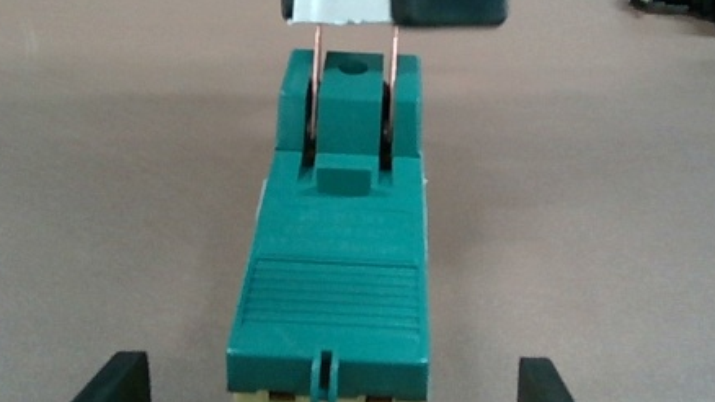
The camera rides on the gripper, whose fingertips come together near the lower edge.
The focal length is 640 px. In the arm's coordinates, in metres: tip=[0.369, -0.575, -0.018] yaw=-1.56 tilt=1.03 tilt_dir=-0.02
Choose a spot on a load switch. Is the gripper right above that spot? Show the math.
Load switch: at (330, 278)
Where the gripper would land: (332, 393)
Gap right in the picture: about 0.000 m
Gap up in the picture: about 0.006 m
Picture right, in the arm's axes = (cos(yaw), sin(yaw)) = (cos(-1.56), sin(-1.56)) = (0.011, -1.000)
Picture up, in the arm's axes = (-sin(yaw), cos(yaw)) = (1.000, 0.011)
Move = gap right * picture right + gap up * picture up = 0.000 * (0.011, -1.000) + 0.006 * (1.000, 0.011) = (0.006, 0.000) m
New position = tip + move = (0.369, -0.575) + (0.006, 0.000) = (0.375, -0.575) m
Length of the move = sqrt(0.006^2 + 0.000^2) = 0.006 m
Lined up (within 0.02 m)? 0.006 < 0.02, so yes
